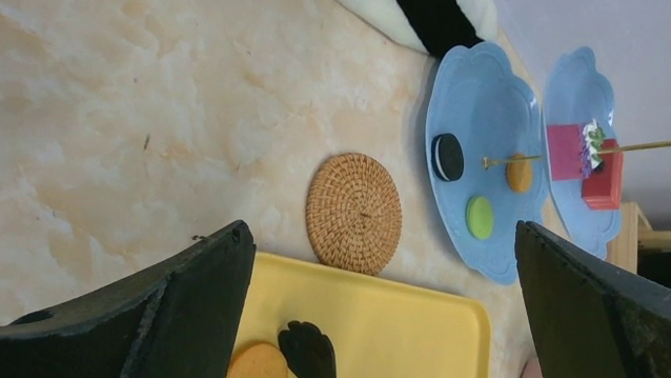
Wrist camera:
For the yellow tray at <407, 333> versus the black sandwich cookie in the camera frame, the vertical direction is down.
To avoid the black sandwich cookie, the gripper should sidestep left.
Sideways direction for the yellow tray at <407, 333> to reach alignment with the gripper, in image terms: left.
